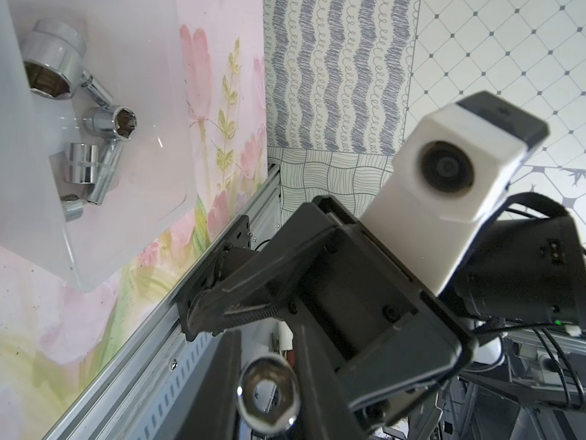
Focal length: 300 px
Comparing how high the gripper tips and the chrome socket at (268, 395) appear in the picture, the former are higher.
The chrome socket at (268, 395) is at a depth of 6.8 centimetres.
